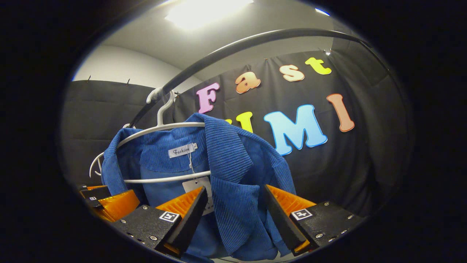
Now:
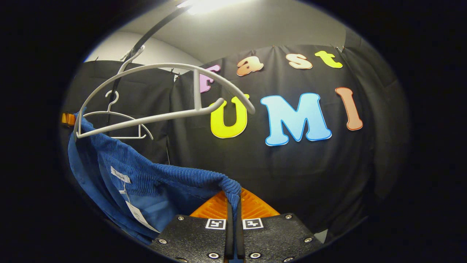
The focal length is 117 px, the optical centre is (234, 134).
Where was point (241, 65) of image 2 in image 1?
[239, 82]
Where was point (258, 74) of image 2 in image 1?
[256, 91]
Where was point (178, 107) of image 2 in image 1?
hidden
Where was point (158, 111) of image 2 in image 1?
hidden
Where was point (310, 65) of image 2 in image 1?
[302, 76]
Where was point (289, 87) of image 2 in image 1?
[286, 101]
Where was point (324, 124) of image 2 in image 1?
[320, 130]
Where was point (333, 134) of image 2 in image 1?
[329, 138]
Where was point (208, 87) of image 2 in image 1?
[211, 106]
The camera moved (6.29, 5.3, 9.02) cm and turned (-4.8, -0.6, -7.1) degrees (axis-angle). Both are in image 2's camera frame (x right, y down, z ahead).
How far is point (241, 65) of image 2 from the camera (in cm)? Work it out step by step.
Match in image 1: (239, 82)
Lens distortion: too large to triangulate
Estimated depth: about 80.3 cm
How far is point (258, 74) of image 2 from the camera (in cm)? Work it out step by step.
Match in image 1: (256, 91)
Lens distortion: too large to triangulate
Estimated depth: about 70.3 cm
